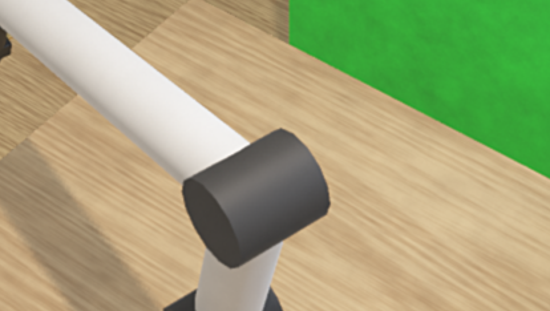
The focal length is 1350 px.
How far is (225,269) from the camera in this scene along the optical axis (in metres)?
1.14

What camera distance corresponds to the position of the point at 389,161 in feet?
5.54

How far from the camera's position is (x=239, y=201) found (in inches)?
40.96

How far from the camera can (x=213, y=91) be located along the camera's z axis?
176.9 cm

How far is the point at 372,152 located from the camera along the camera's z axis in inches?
66.82

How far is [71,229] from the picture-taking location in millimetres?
1617

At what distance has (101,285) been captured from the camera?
1563mm

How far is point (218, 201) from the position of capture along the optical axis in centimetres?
103.6
